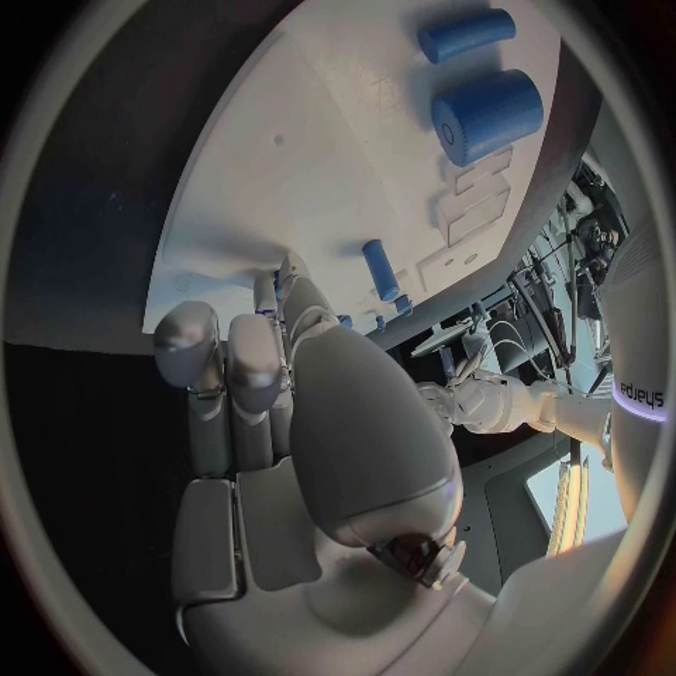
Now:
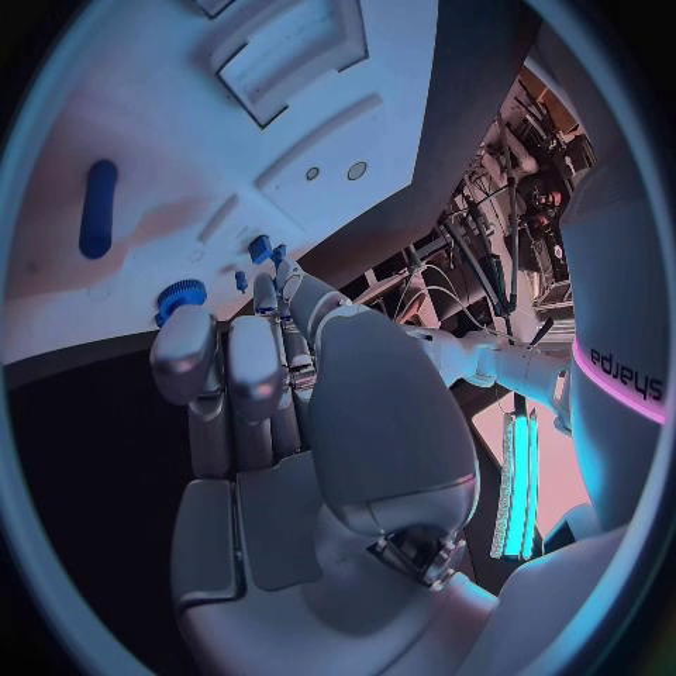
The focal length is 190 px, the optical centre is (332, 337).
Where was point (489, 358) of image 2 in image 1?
[551, 405]
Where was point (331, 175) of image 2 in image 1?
[457, 261]
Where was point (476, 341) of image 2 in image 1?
[540, 389]
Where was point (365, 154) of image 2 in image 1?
[479, 247]
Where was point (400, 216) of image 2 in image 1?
[482, 279]
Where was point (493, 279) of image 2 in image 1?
[555, 331]
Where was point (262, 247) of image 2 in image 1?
[406, 303]
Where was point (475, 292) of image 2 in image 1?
[539, 343]
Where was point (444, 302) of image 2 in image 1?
[511, 352]
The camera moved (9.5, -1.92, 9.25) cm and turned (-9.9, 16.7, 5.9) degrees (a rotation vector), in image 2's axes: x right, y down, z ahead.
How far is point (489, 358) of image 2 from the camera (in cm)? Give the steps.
Same point in image 1: (551, 405)
Lens distortion: too large to triangulate
Depth ≈ 35.7 cm
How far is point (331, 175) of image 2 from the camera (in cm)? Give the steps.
Same point in image 1: (457, 261)
Lens distortion: too large to triangulate
Depth ≈ 15.3 cm
